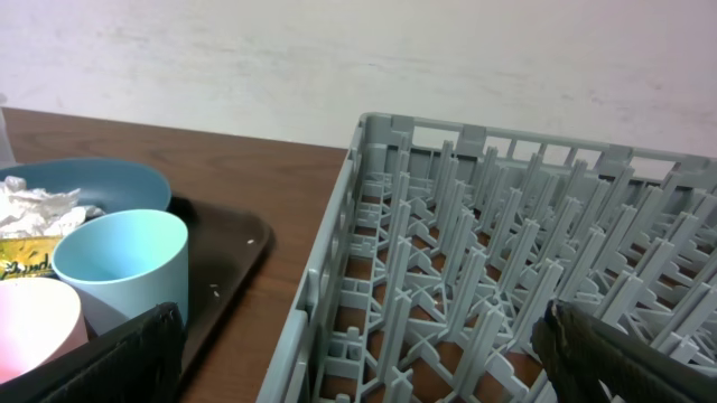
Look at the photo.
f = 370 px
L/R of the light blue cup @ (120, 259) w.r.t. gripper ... Left
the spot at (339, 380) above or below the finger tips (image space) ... Below
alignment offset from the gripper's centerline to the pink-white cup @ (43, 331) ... 17.7 cm left / 8.2 cm down
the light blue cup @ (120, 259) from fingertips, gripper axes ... 17.2 cm left / 7.8 cm down / 14.8 cm forward
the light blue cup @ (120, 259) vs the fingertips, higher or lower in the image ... Higher
